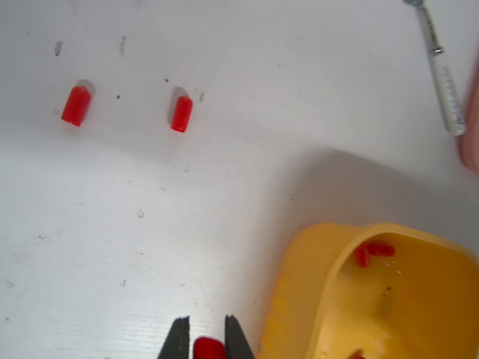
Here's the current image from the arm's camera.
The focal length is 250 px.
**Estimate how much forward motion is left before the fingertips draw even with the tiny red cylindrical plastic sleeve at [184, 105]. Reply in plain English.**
Measured along the approach axis, the fingertips are short of the tiny red cylindrical plastic sleeve at [184, 105] by 4.8 inches.

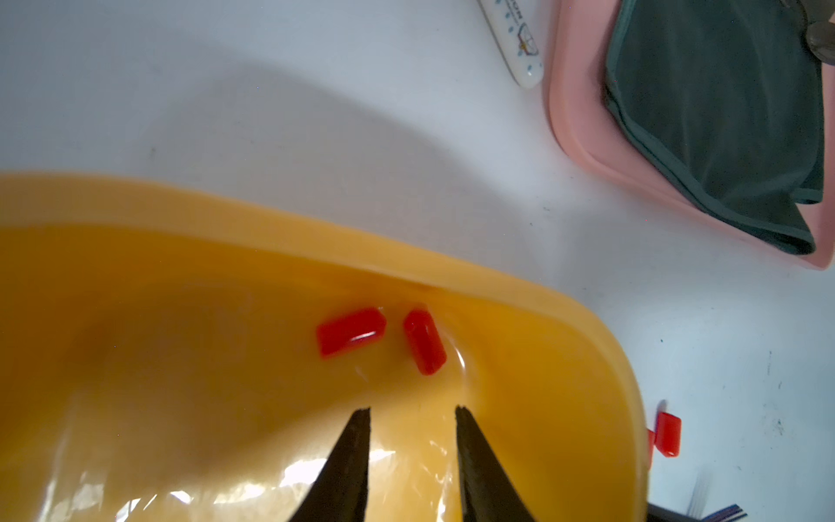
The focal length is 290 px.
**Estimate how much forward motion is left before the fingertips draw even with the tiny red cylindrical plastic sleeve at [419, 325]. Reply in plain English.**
Measured along the approach axis, the fingertips are short of the tiny red cylindrical plastic sleeve at [419, 325] by 1.1 inches.

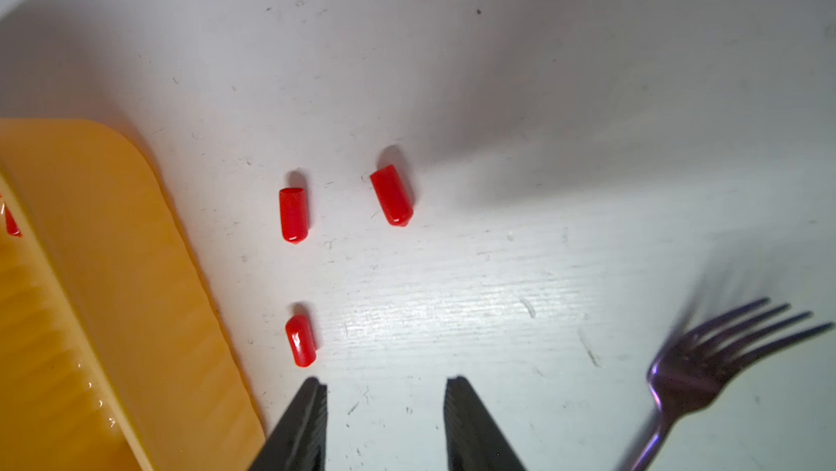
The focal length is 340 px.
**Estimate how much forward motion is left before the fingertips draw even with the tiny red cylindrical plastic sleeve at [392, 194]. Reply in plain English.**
Measured along the approach axis, the fingertips are short of the tiny red cylindrical plastic sleeve at [392, 194] by 2.5 inches.

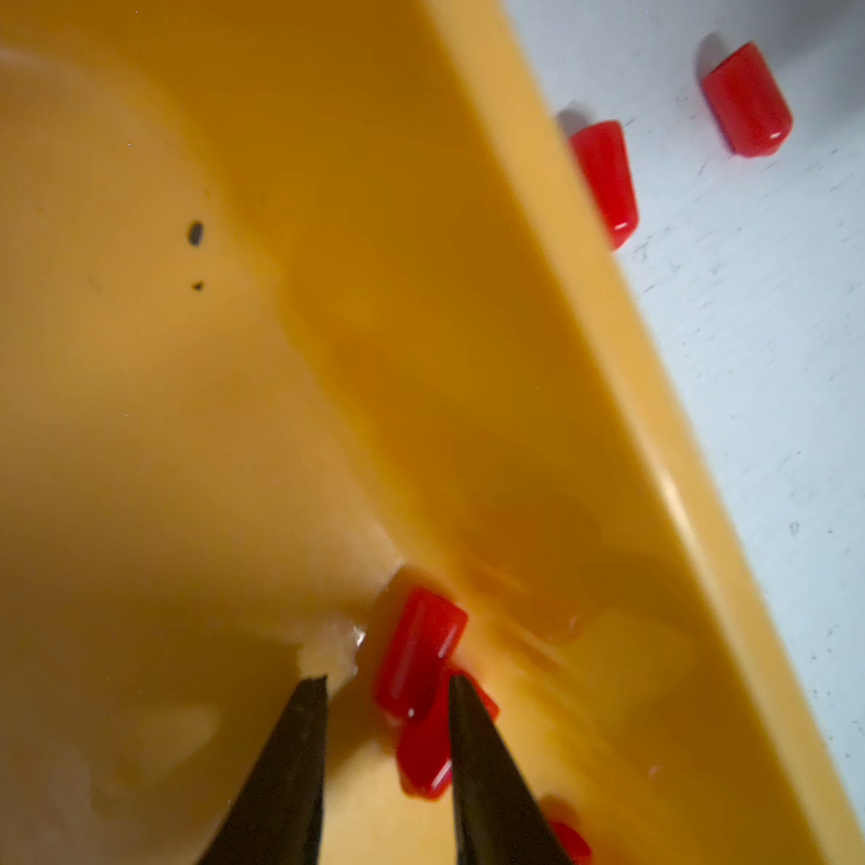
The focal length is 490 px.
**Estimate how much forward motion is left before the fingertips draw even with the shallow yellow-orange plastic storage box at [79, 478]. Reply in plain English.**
Measured along the approach axis, the fingertips are short of the shallow yellow-orange plastic storage box at [79, 478] by 0.3 inches.

